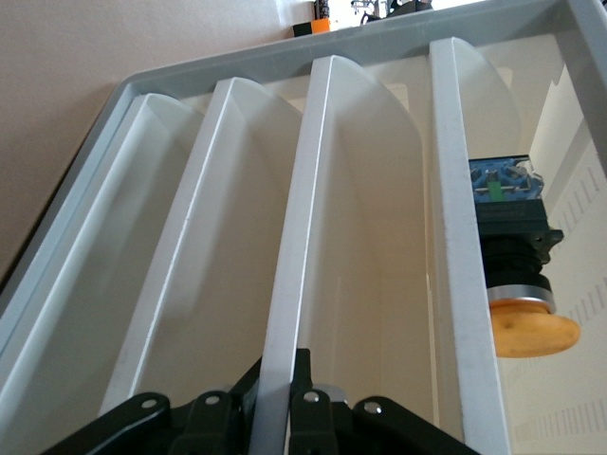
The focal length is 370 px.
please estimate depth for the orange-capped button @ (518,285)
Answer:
roughly 12.9 centimetres
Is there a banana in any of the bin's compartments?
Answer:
No, there isn't.
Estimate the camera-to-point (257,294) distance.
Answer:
roughly 24.8 centimetres
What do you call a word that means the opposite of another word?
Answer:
A word with the opposite meaning is called an antonym.
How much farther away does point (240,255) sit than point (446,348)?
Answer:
roughly 10.6 centimetres
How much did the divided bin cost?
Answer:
Can't tell from the photo.
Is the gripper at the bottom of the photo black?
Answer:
Yes, it's black.
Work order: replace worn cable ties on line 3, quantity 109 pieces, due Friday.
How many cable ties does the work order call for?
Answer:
The work order calls for 109 pieces.
